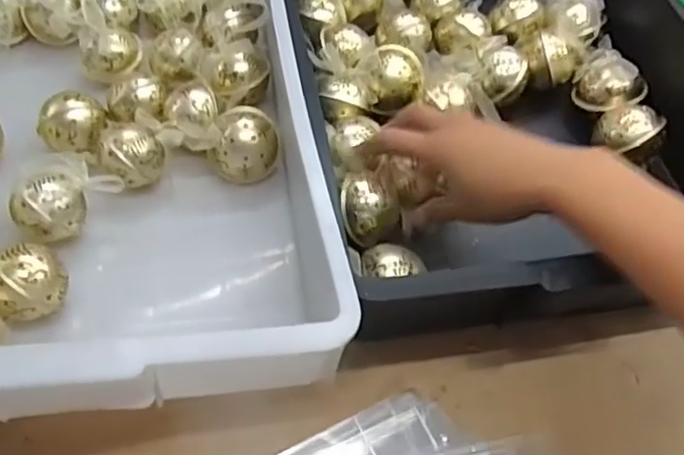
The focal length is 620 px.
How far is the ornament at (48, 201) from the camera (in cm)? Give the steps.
Opposite edges: (8, 205), (87, 205)
True size ~ 6.1 cm
Size in pixels = 87 - 8 = 79 px
Distance from the camera = focal length * true size / size in pixels = 620 * 6.1 / 79 = 47.9 cm
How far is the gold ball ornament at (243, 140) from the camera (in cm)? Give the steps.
Opposite edges: (243, 106), (243, 184)
True size ~ 6.8 cm
Size in pixels = 184 - 106 = 78 px
Distance from the camera = focal length * true size / size in pixels = 620 * 6.8 / 78 = 54.1 cm
